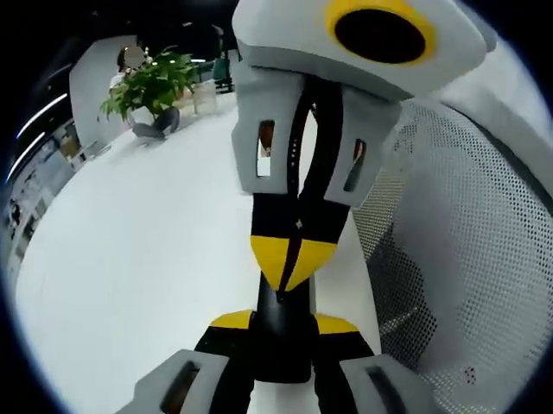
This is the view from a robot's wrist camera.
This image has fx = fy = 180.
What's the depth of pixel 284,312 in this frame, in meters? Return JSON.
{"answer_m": 0.113}
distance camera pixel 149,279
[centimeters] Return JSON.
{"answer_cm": 14.3}
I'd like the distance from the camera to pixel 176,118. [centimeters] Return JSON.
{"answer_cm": 43.2}
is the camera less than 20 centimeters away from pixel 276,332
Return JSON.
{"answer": true}
